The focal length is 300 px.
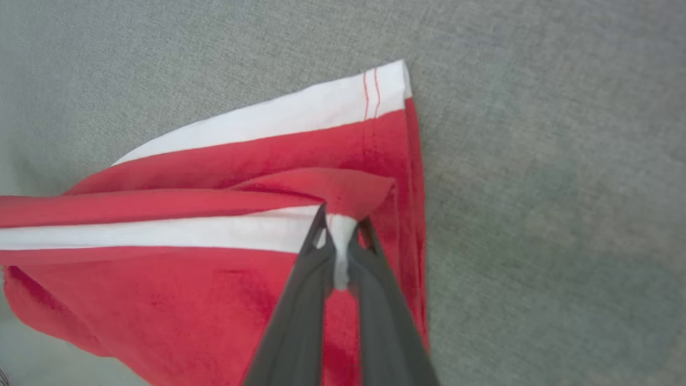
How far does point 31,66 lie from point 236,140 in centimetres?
21.7

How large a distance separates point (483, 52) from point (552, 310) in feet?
0.364

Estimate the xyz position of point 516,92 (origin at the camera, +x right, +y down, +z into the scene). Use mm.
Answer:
(71, -41, 118)

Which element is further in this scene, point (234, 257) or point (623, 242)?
point (234, 257)

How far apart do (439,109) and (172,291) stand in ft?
0.632

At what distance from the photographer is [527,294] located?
0.121m

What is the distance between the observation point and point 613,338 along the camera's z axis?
11.2cm

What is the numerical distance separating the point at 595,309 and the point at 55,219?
0.296 meters

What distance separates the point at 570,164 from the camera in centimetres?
11.3

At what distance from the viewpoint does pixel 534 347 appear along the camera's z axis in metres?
0.122

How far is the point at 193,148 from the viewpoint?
17.6cm

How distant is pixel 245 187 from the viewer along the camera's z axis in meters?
0.158

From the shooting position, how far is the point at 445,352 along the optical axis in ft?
0.442

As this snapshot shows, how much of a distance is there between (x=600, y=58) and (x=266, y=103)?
0.147 metres

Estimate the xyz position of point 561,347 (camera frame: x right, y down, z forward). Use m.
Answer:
(0.092, 0.065, 0.118)

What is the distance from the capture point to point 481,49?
0.396 ft

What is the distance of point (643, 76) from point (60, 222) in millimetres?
312

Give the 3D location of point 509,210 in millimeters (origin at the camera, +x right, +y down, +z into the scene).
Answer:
(69, 7, 121)

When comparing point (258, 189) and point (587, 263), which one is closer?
point (587, 263)

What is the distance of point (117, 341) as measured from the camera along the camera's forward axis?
21.3cm

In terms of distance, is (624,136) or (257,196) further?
(257,196)
